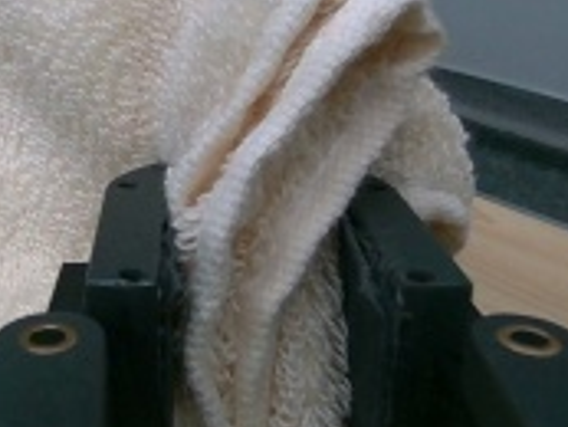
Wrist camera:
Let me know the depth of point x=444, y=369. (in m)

0.080 meters.

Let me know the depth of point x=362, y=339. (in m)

0.084 meters.

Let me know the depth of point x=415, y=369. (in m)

0.079 meters.

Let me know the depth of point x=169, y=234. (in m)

0.082 meters.

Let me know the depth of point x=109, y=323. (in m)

0.074 meters.

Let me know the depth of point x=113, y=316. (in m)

0.073 meters.

